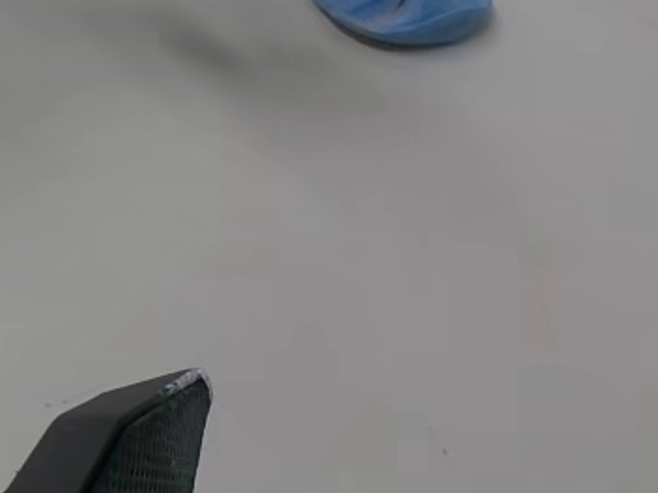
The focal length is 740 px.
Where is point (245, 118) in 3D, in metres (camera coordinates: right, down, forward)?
(-0.031, -0.049, 0.290)

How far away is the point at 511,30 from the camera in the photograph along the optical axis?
0.336 m

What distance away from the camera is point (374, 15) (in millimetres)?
333

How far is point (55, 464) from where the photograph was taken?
0.070 meters

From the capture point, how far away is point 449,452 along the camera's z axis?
18.9cm

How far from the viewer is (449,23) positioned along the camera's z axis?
328 millimetres

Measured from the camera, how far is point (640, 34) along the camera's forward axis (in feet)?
1.109

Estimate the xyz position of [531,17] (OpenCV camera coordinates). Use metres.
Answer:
(0.095, -0.107, 0.345)

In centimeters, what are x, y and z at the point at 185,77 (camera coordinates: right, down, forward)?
(-5.7, -6.8, 31.0)

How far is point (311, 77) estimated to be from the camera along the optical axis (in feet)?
1.014

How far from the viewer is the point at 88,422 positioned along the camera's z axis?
0.076m

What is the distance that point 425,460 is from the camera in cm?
18.7
